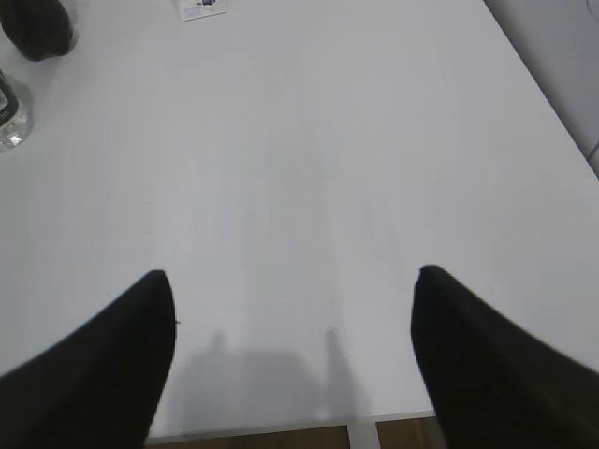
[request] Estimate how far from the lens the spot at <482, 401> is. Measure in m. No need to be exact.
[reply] The camera is 0.08 m from the spot at <482, 401>.
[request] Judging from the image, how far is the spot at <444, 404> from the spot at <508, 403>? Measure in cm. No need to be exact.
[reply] Around 3 cm, point to point.
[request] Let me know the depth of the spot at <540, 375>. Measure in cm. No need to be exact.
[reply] I'd say 7 cm.
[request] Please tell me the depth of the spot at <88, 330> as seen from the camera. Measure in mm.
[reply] 88 mm, roughly.
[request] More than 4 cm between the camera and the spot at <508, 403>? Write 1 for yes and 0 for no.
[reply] 1
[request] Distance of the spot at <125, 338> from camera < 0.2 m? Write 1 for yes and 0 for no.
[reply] 1
